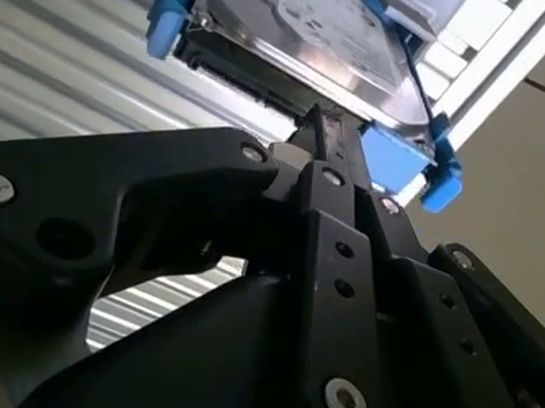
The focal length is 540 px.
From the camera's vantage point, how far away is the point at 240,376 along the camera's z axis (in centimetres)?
7.4

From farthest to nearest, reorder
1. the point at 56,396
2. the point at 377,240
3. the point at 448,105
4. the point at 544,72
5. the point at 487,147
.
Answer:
the point at 487,147 > the point at 544,72 > the point at 448,105 > the point at 377,240 > the point at 56,396

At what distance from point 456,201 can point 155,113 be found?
3.938 feet

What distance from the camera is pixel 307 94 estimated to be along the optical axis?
0.573 ft

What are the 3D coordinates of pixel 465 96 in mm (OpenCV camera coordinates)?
(125, -69, 336)

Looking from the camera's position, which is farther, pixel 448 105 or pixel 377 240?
pixel 448 105

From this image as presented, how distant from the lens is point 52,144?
88 mm

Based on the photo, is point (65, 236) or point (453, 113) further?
point (453, 113)

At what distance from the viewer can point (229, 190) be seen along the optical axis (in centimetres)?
10.6

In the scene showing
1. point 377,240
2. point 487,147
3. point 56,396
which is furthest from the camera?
point 487,147

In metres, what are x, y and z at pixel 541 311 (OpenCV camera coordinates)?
(0.864, 0.344, 1.693)

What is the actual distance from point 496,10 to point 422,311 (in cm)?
27.1

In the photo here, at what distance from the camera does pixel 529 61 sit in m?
0.318

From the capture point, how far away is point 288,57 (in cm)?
17.0

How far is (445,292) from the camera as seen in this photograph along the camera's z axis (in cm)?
9.7

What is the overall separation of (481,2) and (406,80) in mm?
125

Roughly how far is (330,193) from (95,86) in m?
0.272

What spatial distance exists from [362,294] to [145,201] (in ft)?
0.130

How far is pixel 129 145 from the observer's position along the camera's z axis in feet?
0.316

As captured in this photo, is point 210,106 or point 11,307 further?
point 210,106

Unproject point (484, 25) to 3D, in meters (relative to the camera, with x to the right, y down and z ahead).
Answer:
(0.127, -0.107, 0.307)

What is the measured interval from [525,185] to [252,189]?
143.3 cm

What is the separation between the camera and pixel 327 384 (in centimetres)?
6.8
